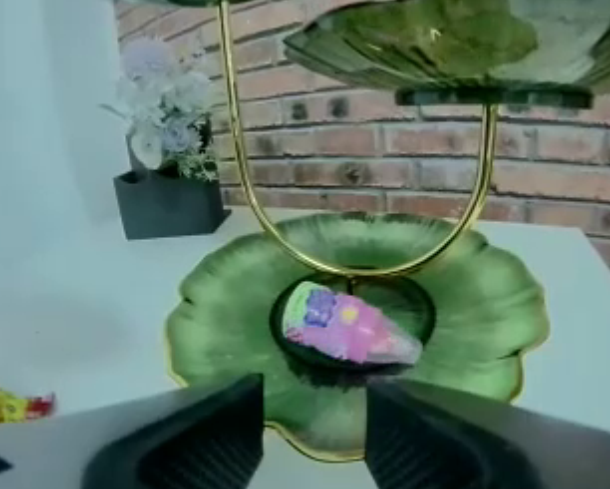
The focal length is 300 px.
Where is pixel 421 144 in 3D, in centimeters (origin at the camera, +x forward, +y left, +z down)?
(45.1, -18.8, -16.0)

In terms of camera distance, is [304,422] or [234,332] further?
[234,332]

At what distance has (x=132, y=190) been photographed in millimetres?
414

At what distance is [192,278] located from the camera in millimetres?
227

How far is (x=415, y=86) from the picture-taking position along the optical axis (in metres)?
0.104

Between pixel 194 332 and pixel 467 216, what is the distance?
7.00 inches

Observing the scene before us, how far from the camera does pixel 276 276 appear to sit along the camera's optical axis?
0.267 meters

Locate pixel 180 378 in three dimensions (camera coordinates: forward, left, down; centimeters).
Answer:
(13.9, 6.1, 6.6)

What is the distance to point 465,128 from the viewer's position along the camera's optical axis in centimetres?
41.0

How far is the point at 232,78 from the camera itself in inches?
6.90

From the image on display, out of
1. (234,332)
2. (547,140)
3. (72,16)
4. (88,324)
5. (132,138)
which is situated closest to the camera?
(234,332)

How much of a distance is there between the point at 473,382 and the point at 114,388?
0.764 ft

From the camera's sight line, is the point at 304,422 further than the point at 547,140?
No

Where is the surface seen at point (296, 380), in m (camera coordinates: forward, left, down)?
(0.171, 0.006, 0.080)

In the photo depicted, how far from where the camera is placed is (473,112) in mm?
394

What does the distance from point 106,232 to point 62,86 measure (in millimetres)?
402

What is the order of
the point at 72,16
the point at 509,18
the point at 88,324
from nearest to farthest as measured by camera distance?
the point at 509,18 → the point at 88,324 → the point at 72,16

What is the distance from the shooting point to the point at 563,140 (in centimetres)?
34.8

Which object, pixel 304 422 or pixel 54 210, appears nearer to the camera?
pixel 304 422

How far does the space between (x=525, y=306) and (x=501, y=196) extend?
0.348m

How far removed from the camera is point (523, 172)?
0.395 metres

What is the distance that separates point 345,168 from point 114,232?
0.432 m

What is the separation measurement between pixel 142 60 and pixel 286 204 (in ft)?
1.261
